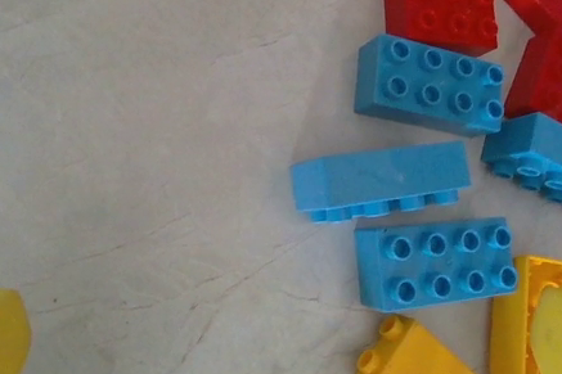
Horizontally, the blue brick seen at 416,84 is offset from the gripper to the right.
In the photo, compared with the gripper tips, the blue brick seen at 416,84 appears higher.
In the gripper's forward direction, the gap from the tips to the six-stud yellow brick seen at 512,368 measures 7.3 centimeters.
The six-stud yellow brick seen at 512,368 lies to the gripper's right.
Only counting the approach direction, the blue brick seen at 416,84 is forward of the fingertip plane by 13.2 centimeters.
